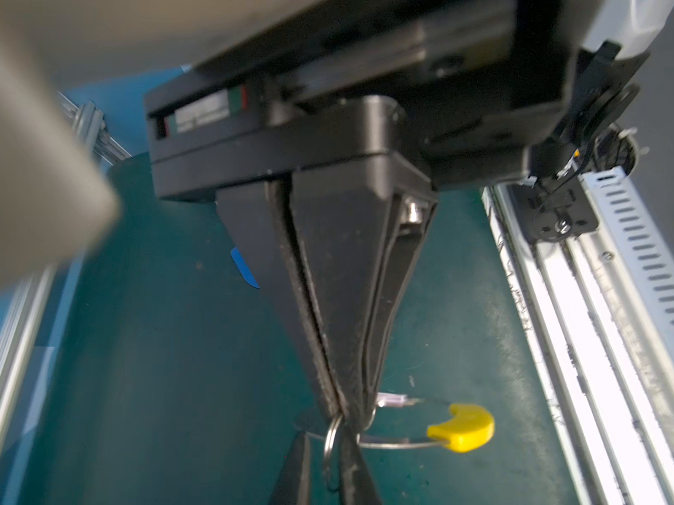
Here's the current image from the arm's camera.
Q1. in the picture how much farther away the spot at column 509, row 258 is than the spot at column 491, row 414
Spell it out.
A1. Sixty-two millimetres.

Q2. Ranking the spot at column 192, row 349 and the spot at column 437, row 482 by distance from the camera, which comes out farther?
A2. The spot at column 192, row 349.

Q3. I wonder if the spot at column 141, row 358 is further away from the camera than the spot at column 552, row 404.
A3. Yes.

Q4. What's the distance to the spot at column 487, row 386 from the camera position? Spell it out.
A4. Three hundred millimetres.

